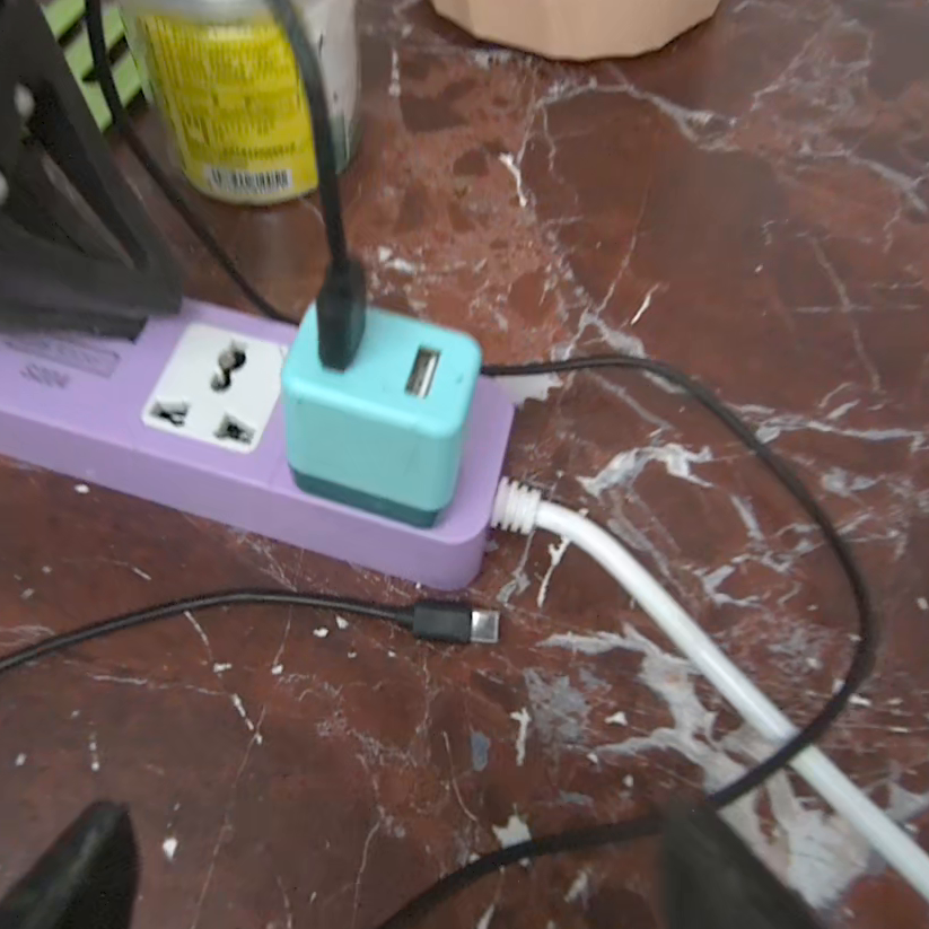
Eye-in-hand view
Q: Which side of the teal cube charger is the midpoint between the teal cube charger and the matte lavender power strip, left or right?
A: left
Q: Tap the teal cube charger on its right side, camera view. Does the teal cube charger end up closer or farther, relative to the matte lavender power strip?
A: closer
